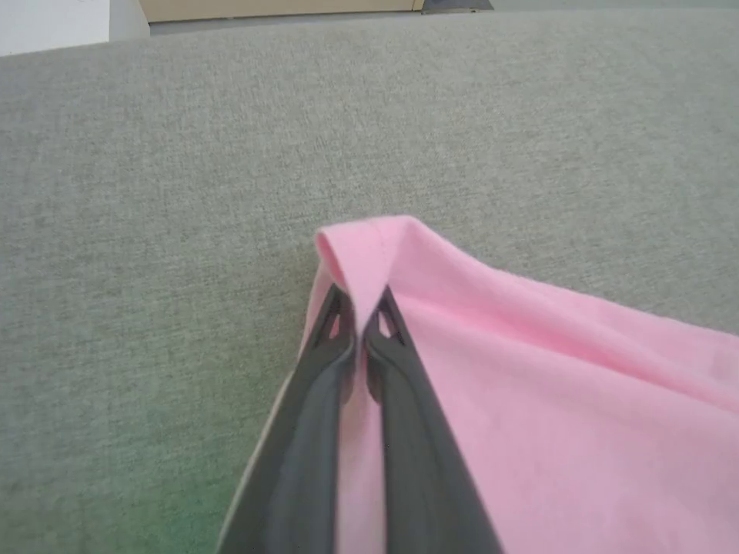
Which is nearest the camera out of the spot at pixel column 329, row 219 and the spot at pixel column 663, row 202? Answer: The spot at pixel column 329, row 219
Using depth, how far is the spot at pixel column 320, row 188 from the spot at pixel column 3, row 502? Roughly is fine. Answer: About 5 in
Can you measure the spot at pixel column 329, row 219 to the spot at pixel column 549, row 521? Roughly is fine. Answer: About 4 in
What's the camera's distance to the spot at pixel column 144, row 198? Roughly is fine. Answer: About 4 in
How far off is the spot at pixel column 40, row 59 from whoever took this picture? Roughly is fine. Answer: About 5 in
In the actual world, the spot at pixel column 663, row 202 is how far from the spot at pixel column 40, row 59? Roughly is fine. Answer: About 10 in
